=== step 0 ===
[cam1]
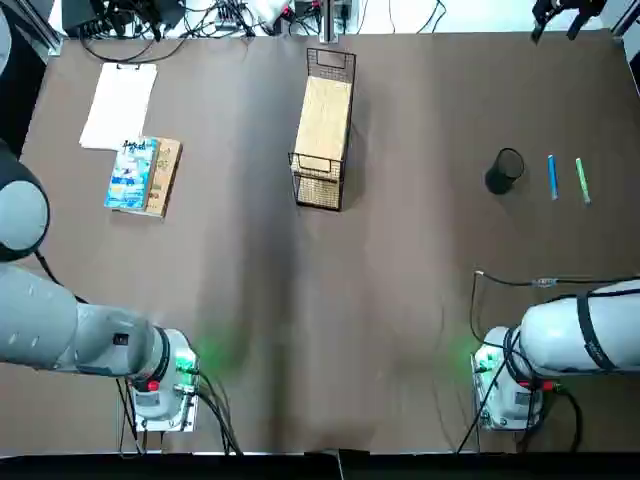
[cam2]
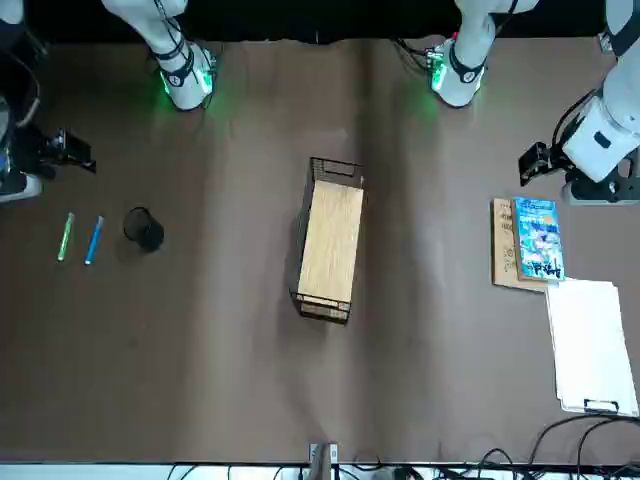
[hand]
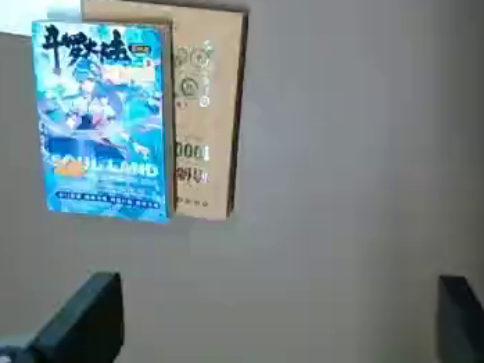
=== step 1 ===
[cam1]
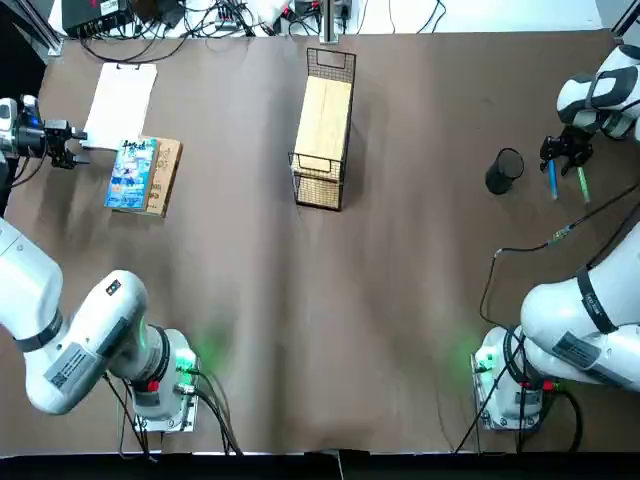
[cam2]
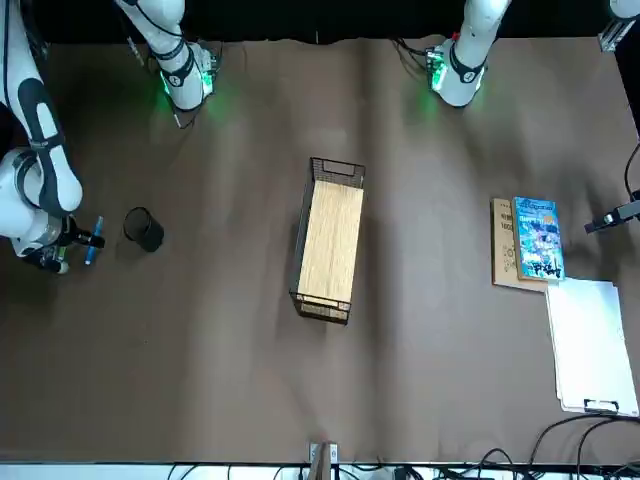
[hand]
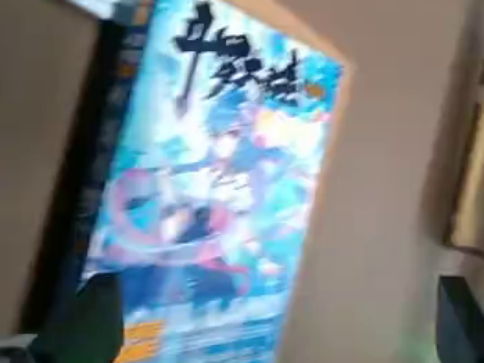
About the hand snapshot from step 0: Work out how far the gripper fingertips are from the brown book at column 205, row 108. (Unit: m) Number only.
0.436
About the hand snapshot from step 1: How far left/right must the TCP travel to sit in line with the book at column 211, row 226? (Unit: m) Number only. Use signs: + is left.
0.043
